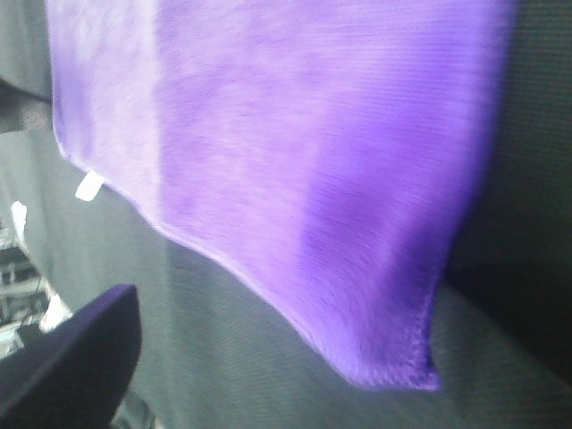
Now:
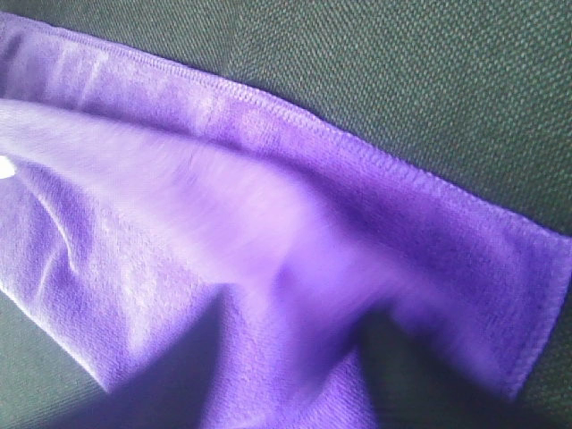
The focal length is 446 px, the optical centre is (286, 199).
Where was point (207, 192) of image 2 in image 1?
out of view
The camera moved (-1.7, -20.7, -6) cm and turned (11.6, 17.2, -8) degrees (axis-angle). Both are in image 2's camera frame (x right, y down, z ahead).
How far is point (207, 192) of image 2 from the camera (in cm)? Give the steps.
Match in image 1: out of view, so can't triangulate
Depth by eye ≈ 15.5 cm
